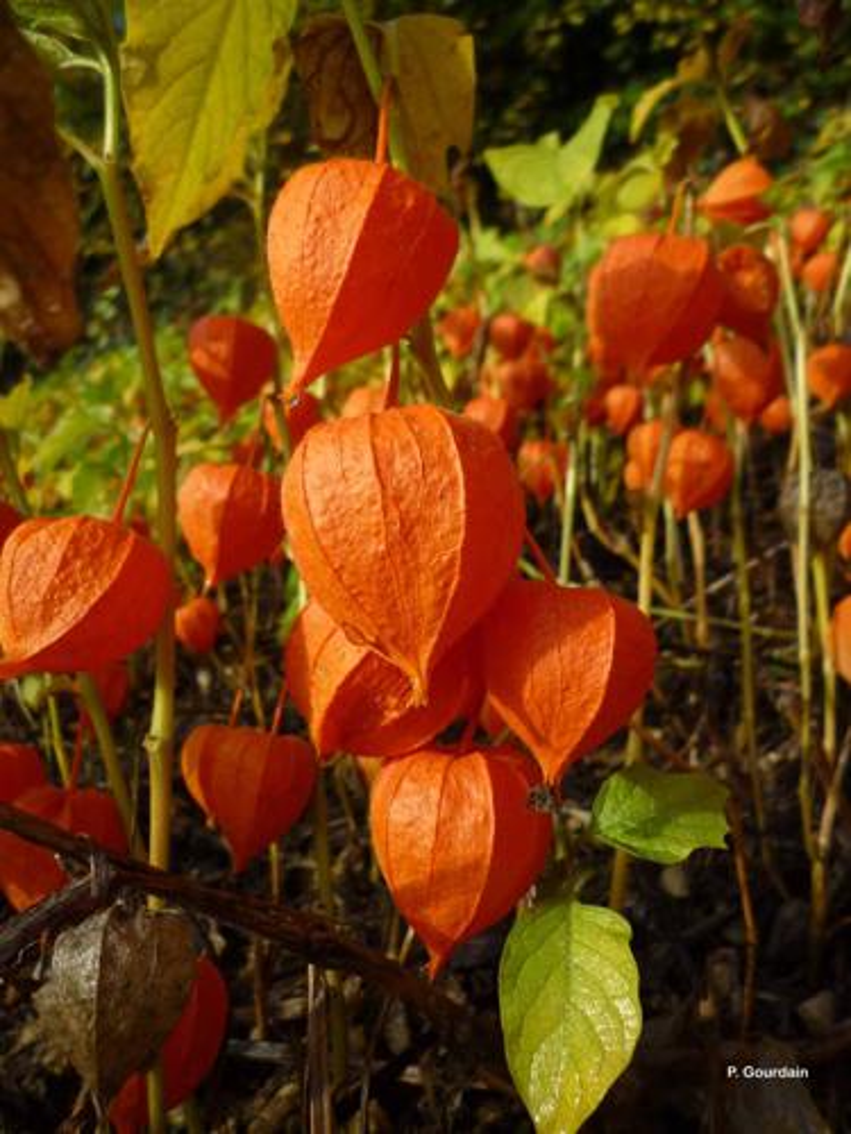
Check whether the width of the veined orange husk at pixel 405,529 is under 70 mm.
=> yep
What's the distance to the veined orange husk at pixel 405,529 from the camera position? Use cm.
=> 27.9
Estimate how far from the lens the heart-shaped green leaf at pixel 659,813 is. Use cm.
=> 32.0
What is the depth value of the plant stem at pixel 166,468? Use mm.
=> 341
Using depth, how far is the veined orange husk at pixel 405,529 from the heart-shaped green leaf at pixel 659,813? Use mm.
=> 87
